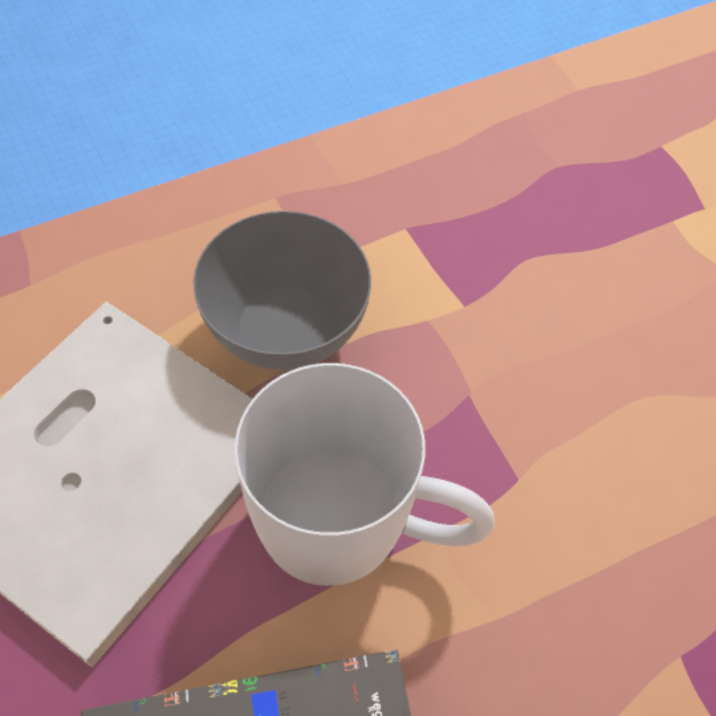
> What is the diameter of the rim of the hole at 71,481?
0.01 metres
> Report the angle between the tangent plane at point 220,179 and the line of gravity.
90 degrees
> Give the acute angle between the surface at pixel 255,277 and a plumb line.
36 degrees
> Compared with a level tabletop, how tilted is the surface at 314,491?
0 degrees
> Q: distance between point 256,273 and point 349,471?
0.13 metres
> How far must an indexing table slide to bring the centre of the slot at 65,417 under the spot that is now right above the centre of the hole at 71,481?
0.04 metres
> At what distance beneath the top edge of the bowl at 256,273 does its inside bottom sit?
0.04 metres
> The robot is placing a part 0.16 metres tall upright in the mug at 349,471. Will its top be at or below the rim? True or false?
false
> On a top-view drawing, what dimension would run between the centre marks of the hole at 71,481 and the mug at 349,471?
0.13 metres
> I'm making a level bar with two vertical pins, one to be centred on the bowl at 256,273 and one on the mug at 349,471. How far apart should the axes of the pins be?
0.12 metres
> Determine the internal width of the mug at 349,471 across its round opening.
0.08 metres
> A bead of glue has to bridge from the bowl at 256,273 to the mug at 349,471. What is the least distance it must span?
0.03 metres
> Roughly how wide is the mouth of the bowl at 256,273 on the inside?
0.09 metres
